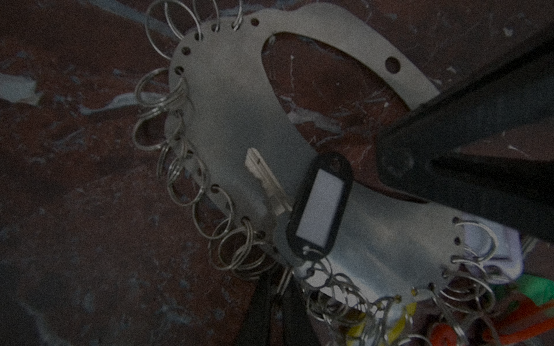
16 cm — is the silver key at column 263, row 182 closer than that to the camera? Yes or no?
yes
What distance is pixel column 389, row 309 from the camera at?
9.7 cm, roughly.
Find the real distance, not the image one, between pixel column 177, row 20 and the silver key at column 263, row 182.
roughly 8.6 cm
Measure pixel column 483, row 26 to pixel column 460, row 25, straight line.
Around 1.4 cm.
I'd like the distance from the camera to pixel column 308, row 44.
Its depth is about 10.2 cm.
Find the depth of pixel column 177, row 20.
9.6 cm from the camera.
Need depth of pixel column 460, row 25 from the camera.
Its depth is about 11.0 cm.
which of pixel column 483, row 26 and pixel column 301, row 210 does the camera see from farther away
It's pixel column 483, row 26.
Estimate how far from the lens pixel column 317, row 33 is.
Somewhere near 10.2 cm.
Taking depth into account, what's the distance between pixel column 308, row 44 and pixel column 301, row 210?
It comes to 8.0 cm.
